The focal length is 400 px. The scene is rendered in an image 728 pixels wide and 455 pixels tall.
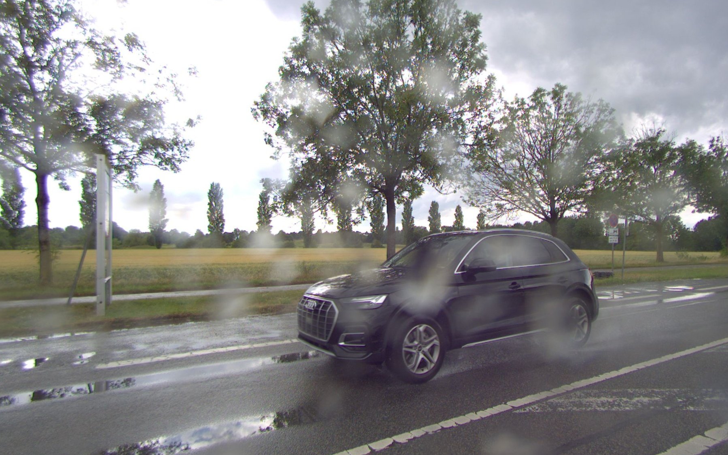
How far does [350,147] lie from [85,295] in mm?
12116

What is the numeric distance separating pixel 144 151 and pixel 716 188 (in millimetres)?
39763

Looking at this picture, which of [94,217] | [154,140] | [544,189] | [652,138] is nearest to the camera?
[94,217]

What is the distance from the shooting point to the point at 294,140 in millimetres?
16415

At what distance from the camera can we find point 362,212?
23528mm

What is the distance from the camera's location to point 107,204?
9831 millimetres

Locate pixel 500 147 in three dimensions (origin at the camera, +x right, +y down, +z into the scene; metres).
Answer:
(8.62, -4.81, 25.09)

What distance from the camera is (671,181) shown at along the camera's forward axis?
112 feet

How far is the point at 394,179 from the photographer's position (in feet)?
65.7

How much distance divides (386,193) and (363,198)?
7.21ft

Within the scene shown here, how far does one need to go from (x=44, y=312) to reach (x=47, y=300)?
1541 millimetres

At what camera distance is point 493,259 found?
6.52 meters

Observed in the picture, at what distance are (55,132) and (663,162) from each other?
43399 mm

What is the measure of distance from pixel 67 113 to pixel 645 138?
4049 centimetres

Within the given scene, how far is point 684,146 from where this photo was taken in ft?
106

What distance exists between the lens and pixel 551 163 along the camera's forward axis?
81.0 ft

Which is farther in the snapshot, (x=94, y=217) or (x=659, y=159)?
(x=659, y=159)

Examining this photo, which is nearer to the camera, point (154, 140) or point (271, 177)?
point (154, 140)

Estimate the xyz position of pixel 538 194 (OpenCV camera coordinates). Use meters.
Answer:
(12.26, -2.20, 27.91)

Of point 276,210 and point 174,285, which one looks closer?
point 174,285

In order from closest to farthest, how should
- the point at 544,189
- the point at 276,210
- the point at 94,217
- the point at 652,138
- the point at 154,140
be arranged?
the point at 94,217 < the point at 154,140 < the point at 276,210 < the point at 544,189 < the point at 652,138

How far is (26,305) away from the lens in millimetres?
9284

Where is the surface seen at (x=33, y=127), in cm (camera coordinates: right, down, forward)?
(-1054, -308, 1280)
